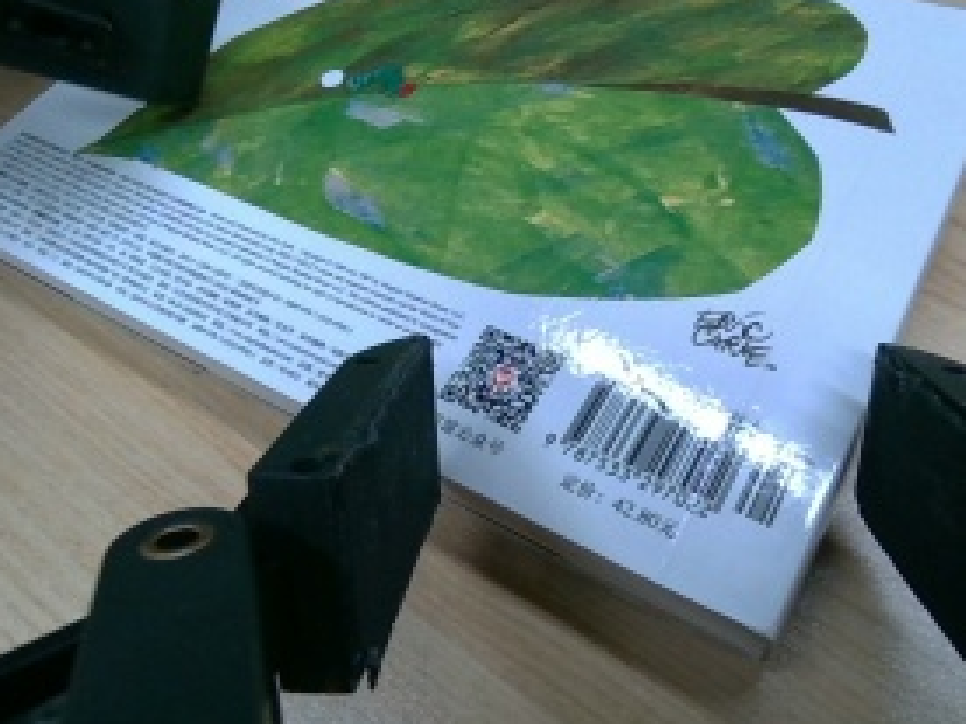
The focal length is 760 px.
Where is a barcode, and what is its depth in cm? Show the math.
Location: (642, 445)
Opposite edges: (571, 422), (785, 488)
Size in pixels = √((785 − 571)² + (488 − 422)²) = 224 px
Physical size ≈ 2.7 cm
Distance = focal length × physical size / size in pixels = 760 × 2.7 / 224 = 9.2 cm
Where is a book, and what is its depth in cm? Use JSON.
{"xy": [589, 162], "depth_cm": 12.5}
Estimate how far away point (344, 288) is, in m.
0.116
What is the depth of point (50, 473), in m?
0.127
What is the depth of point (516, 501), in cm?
9.2
